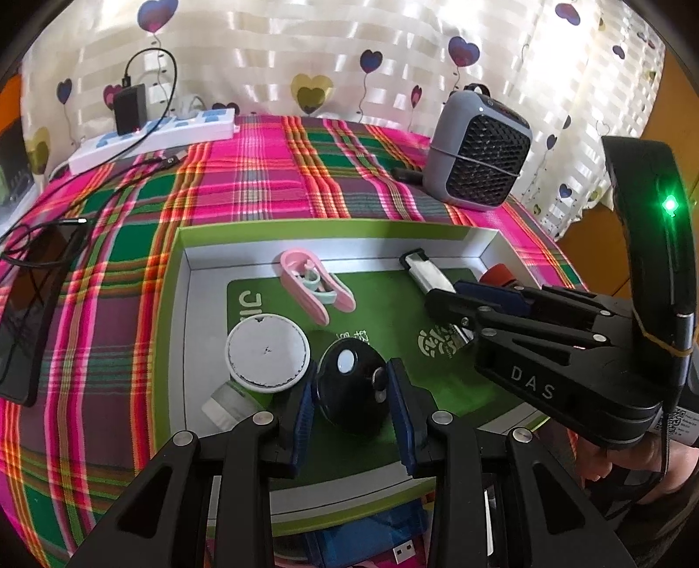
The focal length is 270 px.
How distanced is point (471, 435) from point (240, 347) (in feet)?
0.28

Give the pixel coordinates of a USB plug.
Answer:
(404, 551)

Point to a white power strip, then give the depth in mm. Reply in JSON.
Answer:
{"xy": [153, 137], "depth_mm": 232}

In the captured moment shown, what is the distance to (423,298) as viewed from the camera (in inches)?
6.96

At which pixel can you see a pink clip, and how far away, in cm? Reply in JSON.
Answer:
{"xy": [312, 288], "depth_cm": 14.8}

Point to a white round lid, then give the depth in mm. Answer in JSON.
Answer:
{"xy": [267, 352], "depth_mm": 97}

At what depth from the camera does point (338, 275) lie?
172 millimetres

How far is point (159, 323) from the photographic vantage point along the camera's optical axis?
0.301 feet

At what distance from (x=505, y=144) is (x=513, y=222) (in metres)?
0.13

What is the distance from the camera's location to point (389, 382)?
0.10 m

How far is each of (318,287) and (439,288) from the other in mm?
79

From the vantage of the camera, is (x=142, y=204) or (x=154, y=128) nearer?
(x=142, y=204)

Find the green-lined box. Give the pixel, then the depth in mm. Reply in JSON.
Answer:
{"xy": [183, 271], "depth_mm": 133}

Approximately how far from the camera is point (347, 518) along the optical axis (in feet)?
0.21

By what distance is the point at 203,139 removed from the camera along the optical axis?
10.52 inches

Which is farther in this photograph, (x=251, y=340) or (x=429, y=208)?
(x=429, y=208)

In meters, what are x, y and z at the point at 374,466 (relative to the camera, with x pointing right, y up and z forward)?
(0.012, -0.084, 0.104)

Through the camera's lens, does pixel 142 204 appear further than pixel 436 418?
Yes

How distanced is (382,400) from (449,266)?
13.4 cm

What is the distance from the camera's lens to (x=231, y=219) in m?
0.19

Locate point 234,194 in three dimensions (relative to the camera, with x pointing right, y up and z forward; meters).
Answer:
(-0.098, 0.077, 0.207)

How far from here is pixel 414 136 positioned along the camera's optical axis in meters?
0.44

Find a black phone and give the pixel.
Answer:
(26,315)
